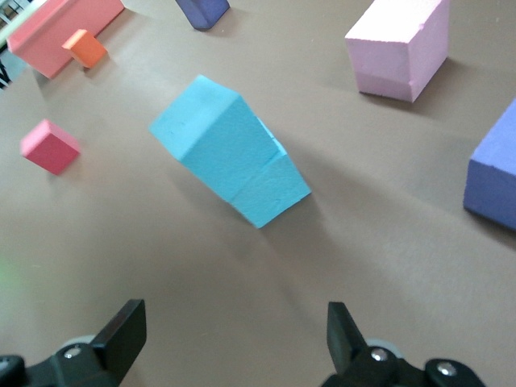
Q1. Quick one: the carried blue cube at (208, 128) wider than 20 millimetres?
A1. Yes

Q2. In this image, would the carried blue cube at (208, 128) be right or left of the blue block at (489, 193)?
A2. Left

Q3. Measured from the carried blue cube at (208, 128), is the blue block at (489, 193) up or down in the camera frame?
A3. Down

